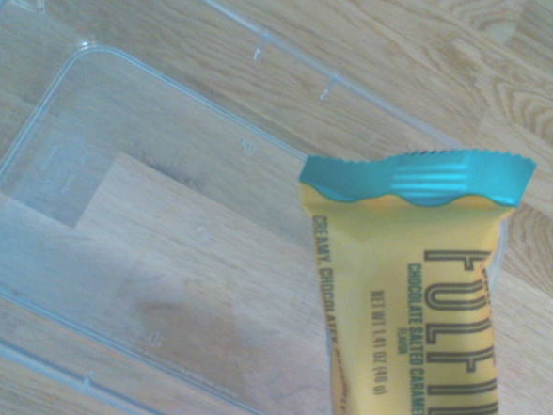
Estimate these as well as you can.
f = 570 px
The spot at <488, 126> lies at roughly 40.1 cm from the camera.
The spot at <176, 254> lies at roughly 33.0 cm from the camera.
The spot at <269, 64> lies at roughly 36.8 cm from the camera.
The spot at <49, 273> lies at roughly 31.2 cm from the camera.
